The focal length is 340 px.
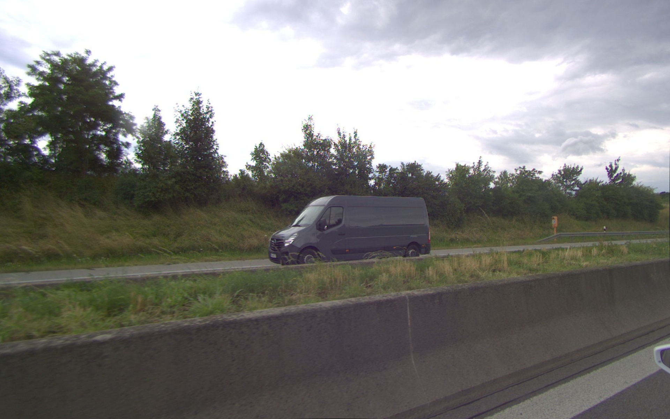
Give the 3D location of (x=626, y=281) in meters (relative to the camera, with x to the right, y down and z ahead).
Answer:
(4.10, 0.94, 4.87)

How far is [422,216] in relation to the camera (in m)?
13.3

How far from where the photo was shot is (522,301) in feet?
11.7

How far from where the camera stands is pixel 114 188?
1986 centimetres

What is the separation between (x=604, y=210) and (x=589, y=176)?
5.05 m

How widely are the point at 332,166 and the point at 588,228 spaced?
32.1m

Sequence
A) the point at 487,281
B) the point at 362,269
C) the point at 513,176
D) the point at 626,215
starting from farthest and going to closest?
1. the point at 626,215
2. the point at 513,176
3. the point at 362,269
4. the point at 487,281

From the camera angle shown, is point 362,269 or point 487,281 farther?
point 362,269

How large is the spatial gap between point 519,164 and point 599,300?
126ft

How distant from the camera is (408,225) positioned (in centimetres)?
1293

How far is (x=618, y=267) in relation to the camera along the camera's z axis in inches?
188

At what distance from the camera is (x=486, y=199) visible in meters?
33.3

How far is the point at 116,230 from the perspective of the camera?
16.4 metres

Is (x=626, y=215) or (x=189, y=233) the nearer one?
(x=189, y=233)

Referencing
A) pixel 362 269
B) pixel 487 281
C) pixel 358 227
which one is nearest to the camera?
pixel 487 281

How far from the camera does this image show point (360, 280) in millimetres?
3652

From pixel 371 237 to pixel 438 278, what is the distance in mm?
8111

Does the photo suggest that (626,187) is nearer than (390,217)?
No

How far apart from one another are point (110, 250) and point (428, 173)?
2317 centimetres

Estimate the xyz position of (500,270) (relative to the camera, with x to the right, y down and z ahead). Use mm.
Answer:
(2146, 734, 4517)

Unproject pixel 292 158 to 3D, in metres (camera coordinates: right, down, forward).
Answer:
(-3.03, -3.43, 23.06)

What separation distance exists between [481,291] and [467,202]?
30.7m

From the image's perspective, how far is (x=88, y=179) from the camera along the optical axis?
18923 mm
